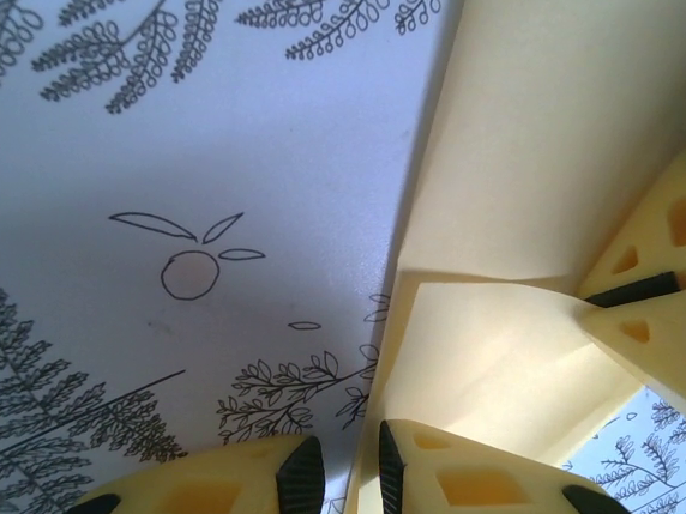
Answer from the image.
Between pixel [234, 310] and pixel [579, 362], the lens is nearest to pixel [234, 310].
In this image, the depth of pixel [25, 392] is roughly 2.6 in.
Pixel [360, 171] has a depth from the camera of 3.0 in.
